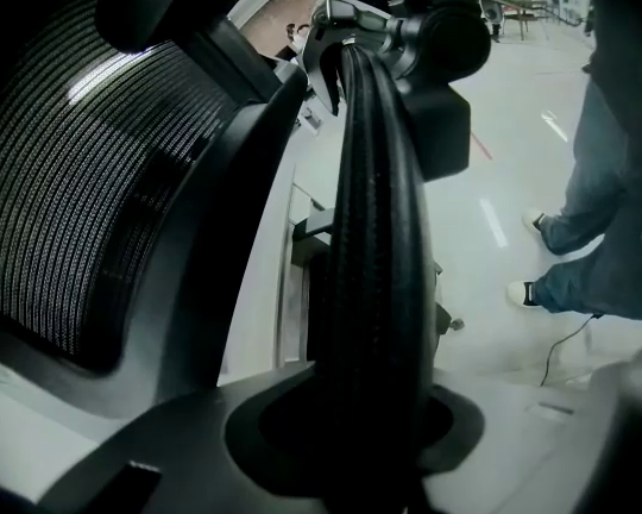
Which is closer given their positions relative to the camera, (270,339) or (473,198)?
(270,339)

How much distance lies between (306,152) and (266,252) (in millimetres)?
2448

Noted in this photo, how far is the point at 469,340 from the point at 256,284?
1064 mm

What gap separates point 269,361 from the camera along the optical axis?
0.533m

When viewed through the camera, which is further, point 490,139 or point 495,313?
point 490,139

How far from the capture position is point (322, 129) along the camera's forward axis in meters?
2.626

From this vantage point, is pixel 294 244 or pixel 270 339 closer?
pixel 270 339

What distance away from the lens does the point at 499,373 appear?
0.501 meters

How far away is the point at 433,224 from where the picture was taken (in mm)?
1021

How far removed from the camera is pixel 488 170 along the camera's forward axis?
84.5 cm

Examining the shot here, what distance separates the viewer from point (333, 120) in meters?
2.525

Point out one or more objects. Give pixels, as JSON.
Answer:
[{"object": "mesh backrest", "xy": [83, 194]}]

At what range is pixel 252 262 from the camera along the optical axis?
0.814 m

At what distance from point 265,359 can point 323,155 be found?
2.381 metres

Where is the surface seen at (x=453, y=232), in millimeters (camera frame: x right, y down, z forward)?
(796, -163, 914)

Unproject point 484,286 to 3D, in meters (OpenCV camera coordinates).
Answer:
(0.854, 0.141, 0.709)

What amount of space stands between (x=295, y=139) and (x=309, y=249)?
10.272 feet

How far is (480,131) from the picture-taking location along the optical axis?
3.054 ft
